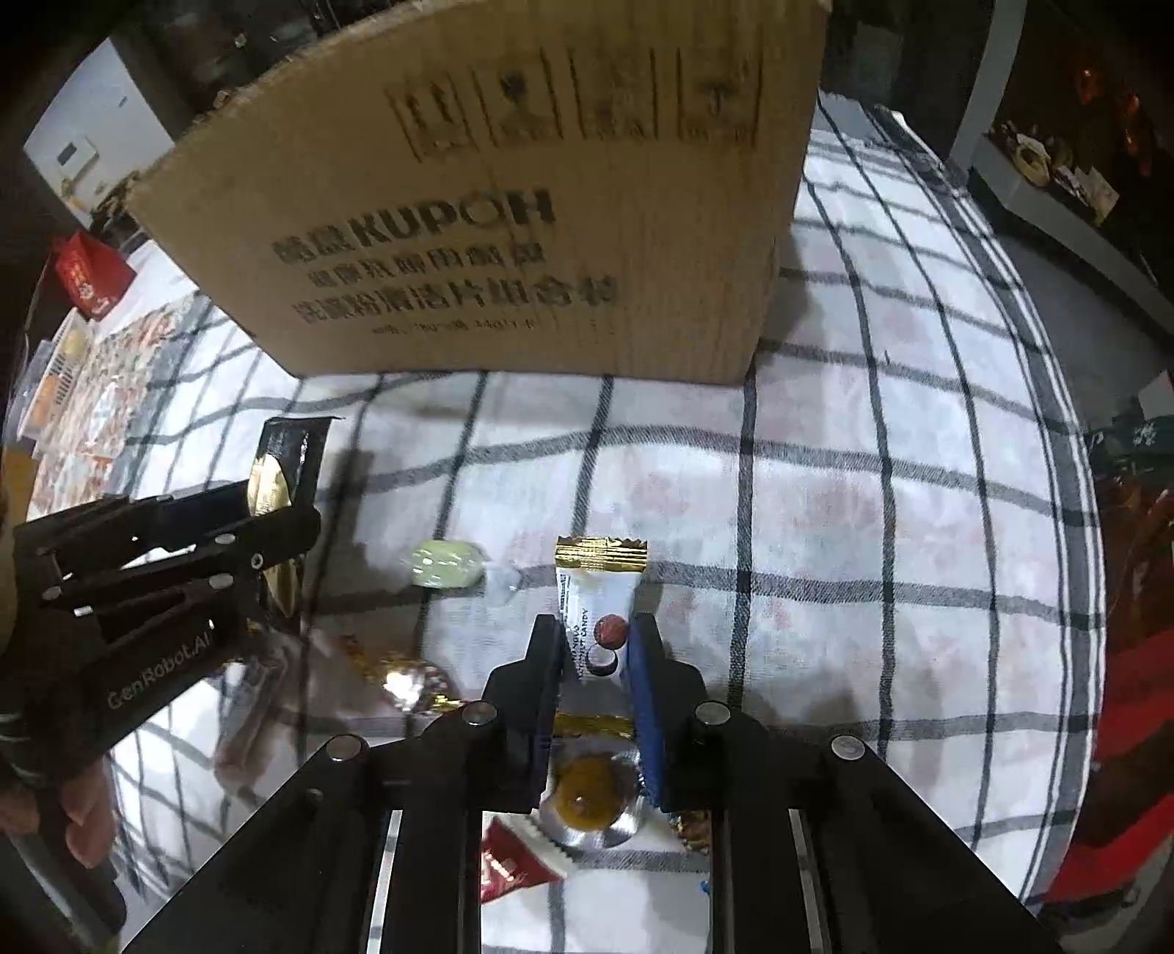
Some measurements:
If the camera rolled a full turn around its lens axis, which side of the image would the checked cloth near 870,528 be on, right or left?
Right
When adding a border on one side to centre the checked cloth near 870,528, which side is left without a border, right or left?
Left
